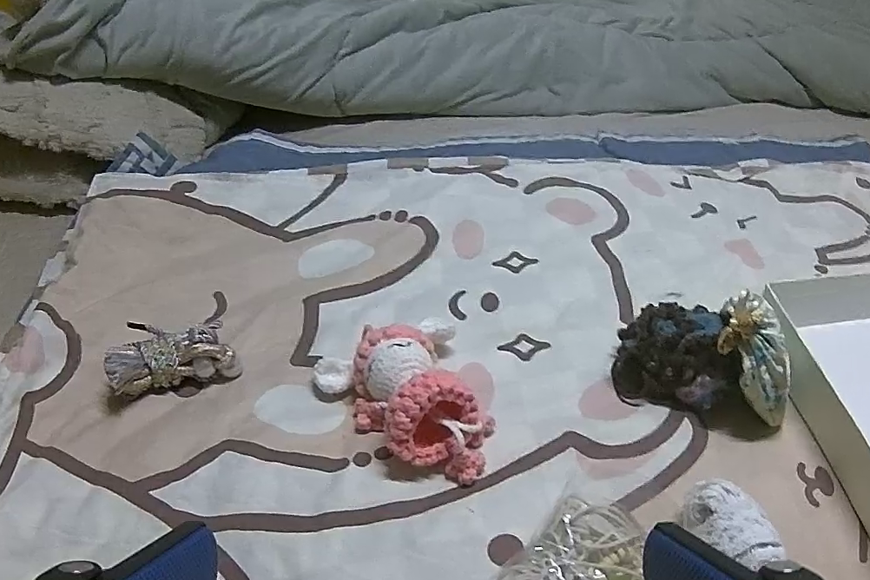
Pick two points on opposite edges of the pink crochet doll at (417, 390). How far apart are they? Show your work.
Physical size ≈ 11.5 cm
Endpoints: (362, 334), (485, 460)
Apparent size = √((485 − 362)² + (460 − 334)²) = 176 px
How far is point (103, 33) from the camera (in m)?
0.599
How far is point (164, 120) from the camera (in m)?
0.685
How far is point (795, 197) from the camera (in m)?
0.608
